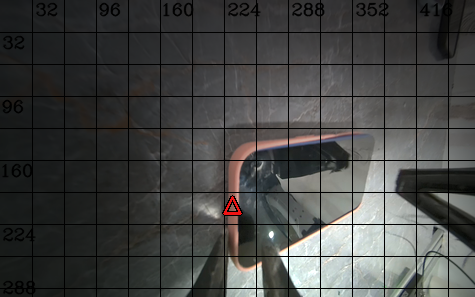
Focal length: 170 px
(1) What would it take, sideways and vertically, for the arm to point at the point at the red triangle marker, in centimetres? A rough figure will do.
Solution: Left by 0 cm; up by 2 cm
